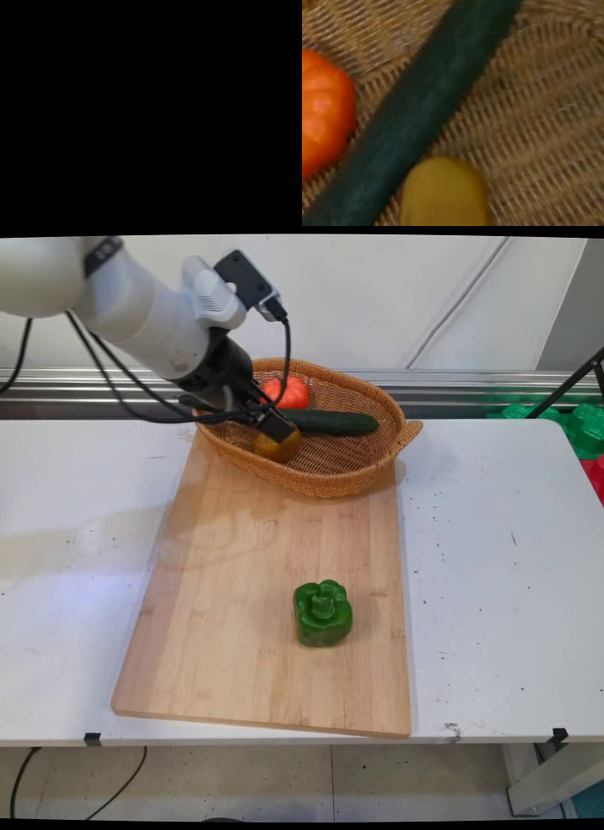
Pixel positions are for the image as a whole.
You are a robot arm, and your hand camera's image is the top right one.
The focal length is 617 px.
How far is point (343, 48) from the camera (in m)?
0.428
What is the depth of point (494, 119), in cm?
39.1
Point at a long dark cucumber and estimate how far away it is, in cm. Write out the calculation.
Pixel: (385, 149)
Edges: (334, 173), (383, 209)
Apparent size = sqrt((383 - 334)^2 + (209 - 173)^2) = 61 px
Physical size ≈ 3.4 cm
Distance = focal length * physical size / apparent size = 617 * 3.4 / 61 = 34.4 cm
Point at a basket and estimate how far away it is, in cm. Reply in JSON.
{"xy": [601, 109], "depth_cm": 37.6}
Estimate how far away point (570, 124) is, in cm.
37.7
